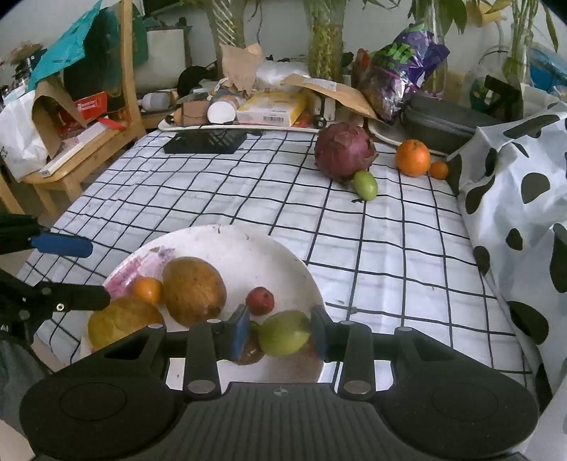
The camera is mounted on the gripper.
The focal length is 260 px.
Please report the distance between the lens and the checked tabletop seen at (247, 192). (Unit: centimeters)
approximately 33.3 centimeters
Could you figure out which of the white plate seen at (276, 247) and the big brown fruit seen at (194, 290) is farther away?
the white plate
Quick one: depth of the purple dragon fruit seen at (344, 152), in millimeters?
approximately 287 millimeters
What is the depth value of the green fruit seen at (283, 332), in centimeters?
approximately 13.7 centimeters
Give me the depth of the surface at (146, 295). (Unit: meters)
approximately 0.200 meters
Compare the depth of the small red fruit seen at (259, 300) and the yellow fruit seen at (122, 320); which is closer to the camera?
the yellow fruit
